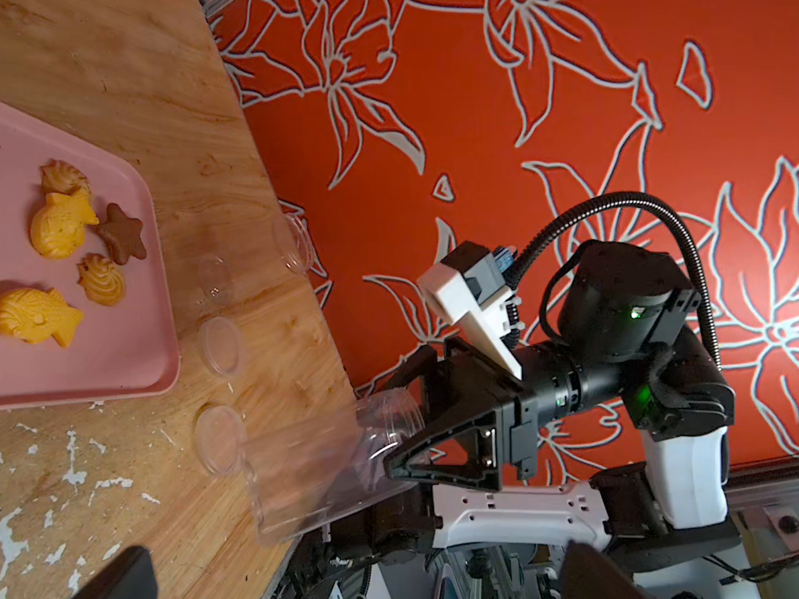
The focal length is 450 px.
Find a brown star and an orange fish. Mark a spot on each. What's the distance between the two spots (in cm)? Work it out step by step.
Brown star: pixel (119, 231), depth ≈ 40.1 cm
Orange fish: pixel (29, 314), depth ≈ 31.1 cm
Gap across the image ≈ 7.1 cm
Depth gap = 40.1 - 31.1 = 9.0 cm
Total distance = sqrt(gap across the image^2 + depth gap^2) = sqrt(7.1^2 + 9.0^2) = 11.5 cm
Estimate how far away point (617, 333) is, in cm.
32.4
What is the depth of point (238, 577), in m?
0.43
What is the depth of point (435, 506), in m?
0.53
